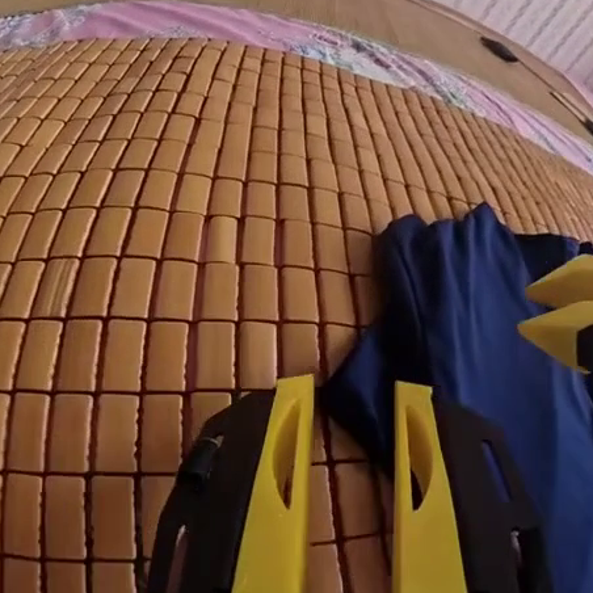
Q: What is the true 3D distance from pixel (158, 458) to pixel (566, 200)? (in centimeters) Digits only.
A: 58.9
Q: If I'm looking through this camera, how far away is pixel (68, 320)? (in centimeters) Digits only.
A: 19.0
Q: In this photo, does pixel (566, 200) lie less than 30 cm from the point the shot was taken from?
A: No
Q: At what distance from the camera does pixel (259, 185) appear? (in centimeters) Digits only.
A: 27.9
Q: Pixel (579, 567) is how far from pixel (312, 364)? (in centimeters) Digits only.
A: 24.0
Q: Need depth of pixel (158, 458) from the camera. (in centimeters) Digits only.
A: 16.3
Q: What's the depth of pixel (579, 567) in this frame? (in centimeters) Digits only.
A: 15.5
